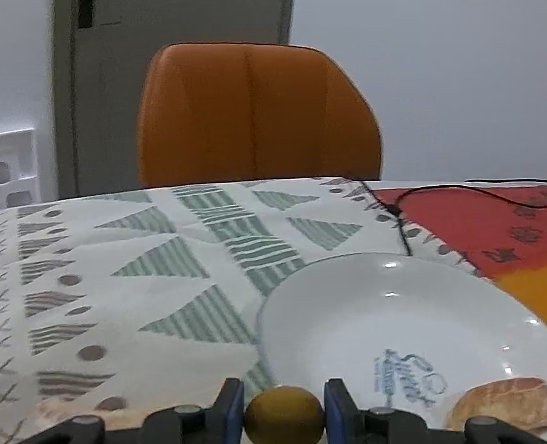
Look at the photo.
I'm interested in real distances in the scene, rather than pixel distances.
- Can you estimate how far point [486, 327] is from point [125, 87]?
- approximately 150.7 centimeters
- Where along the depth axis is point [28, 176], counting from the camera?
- approximately 147.3 centimeters
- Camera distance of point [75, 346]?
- approximately 26.9 centimeters
